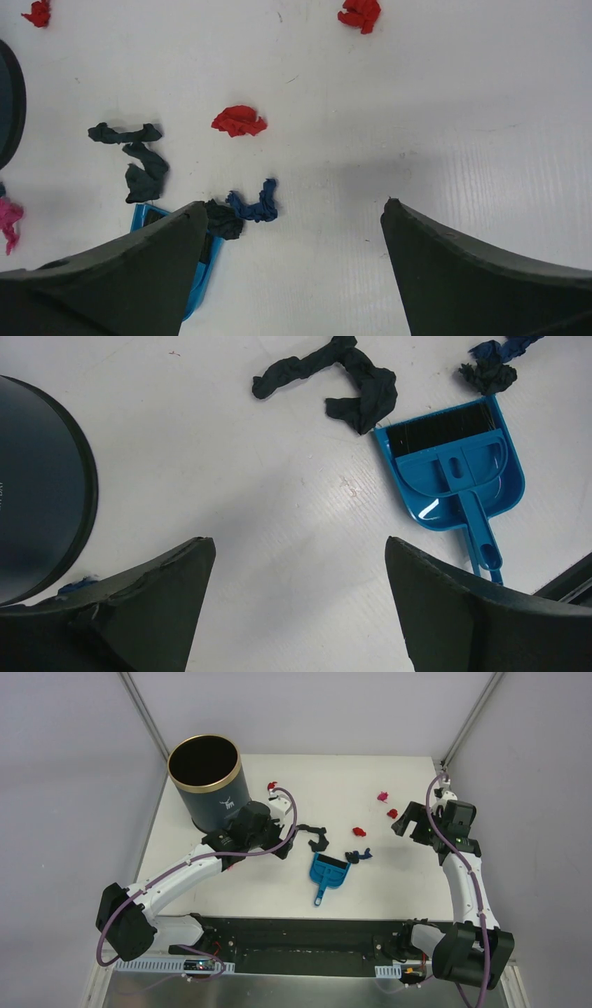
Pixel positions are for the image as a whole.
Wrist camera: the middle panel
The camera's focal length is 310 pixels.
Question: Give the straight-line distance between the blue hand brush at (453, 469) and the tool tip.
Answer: 21.3 centimetres

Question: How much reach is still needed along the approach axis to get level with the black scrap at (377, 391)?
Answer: 19.0 centimetres

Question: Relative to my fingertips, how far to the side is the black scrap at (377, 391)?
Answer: right by 7.0 centimetres

